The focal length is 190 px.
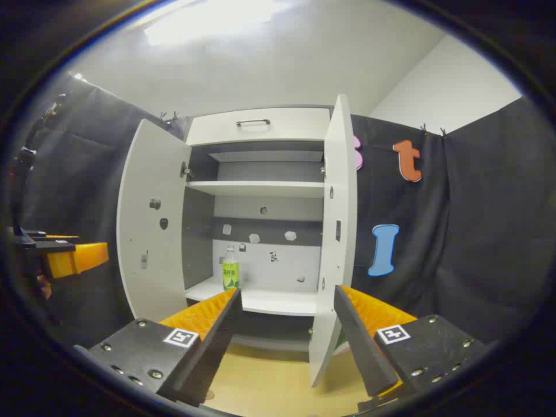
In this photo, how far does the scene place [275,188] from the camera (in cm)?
60.7

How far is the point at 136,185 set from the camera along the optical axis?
1.176 feet

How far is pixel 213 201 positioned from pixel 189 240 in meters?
0.253

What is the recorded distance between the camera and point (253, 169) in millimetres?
851

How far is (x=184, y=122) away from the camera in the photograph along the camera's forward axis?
3.251ft

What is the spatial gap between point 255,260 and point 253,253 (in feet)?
0.113

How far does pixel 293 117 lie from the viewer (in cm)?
56.6

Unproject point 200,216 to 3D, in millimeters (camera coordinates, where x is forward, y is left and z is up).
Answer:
(707, 314, -37)

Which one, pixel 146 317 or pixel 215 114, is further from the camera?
pixel 215 114

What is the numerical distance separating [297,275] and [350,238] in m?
0.587

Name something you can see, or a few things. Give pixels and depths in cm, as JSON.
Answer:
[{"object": "bottle", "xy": [230, 269], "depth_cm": 65.0}]

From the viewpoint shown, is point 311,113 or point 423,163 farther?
point 423,163

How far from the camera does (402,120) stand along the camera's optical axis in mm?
1324

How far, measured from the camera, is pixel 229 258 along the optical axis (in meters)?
0.664

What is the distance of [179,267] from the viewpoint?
1.803 ft

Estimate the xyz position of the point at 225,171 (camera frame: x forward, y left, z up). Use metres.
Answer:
(0.862, 0.255, 0.203)

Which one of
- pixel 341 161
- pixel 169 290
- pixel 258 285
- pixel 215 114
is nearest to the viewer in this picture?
pixel 341 161

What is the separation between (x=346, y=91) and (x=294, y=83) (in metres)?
0.641
